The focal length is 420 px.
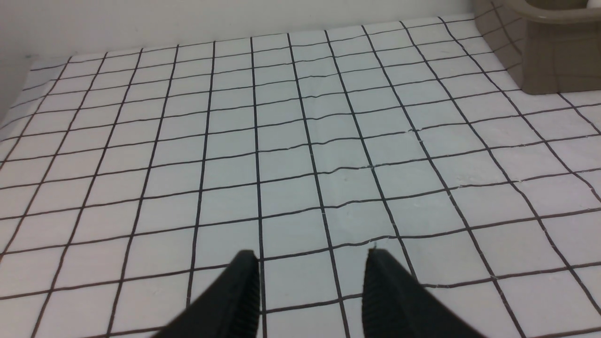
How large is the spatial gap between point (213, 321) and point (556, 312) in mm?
238

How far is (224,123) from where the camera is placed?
41.7 centimetres

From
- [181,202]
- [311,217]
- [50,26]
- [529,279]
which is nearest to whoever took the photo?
[529,279]

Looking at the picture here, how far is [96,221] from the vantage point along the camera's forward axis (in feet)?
1.093

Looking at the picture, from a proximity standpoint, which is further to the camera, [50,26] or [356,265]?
[50,26]

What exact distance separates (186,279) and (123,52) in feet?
1.267

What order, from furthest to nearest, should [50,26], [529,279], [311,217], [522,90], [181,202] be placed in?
[50,26]
[522,90]
[181,202]
[311,217]
[529,279]

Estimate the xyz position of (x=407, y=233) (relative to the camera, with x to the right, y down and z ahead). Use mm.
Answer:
(73, 41, 296)

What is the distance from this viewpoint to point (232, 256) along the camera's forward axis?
296 mm

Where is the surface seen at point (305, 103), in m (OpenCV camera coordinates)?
(0.003, -0.072, 0.429)

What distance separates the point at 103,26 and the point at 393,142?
40.4 centimetres

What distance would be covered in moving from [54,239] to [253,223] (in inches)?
6.00

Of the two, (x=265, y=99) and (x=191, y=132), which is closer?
(x=191, y=132)

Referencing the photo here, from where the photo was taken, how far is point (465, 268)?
27.2 cm

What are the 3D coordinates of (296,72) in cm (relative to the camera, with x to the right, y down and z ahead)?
(-0.6, -11.6, 47.9)

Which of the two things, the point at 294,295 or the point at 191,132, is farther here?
the point at 191,132

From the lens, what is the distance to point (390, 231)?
0.978ft

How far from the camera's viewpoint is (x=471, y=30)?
0.512m

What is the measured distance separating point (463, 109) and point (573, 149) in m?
0.096

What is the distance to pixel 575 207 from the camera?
29.9 centimetres

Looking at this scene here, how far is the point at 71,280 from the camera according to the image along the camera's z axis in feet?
0.960

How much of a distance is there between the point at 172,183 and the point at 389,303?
0.973 feet

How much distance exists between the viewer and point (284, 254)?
0.293m
